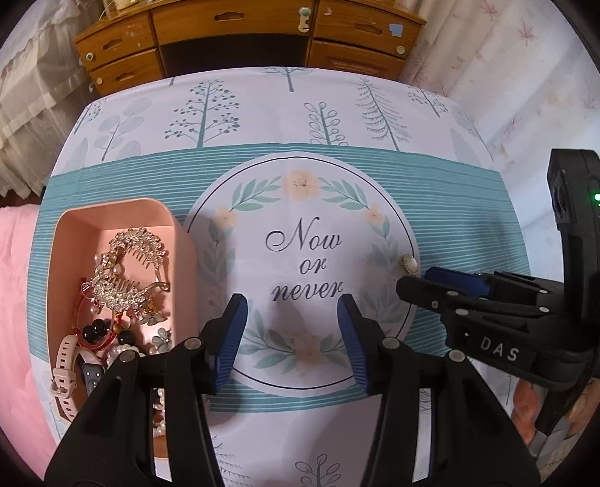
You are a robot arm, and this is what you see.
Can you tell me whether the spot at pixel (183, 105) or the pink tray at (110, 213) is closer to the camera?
The pink tray at (110, 213).

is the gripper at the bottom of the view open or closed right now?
it's open

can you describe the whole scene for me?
a table is covered with a white and teal cloth printed with trees and a floral wreath around some lettering, and a pink tray of jewelry sits on the left. black gripper jaws reach in from the bottom, and another black device marked das comes in from the right with a small pale item at its tip. behind the table there's a wooden piece of furniture with drawers, with light curtains on the sides.

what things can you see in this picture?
there's a pink tray of jewelry and a watch, a printed tablecloth, a small pale round item, black gripper parts, someone's fingers, a wooden piece of furniture with drawers, and some curtains.

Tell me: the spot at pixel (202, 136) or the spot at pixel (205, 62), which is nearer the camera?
The spot at pixel (202, 136).

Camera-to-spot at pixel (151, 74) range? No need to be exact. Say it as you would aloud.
Fifty-two centimetres.

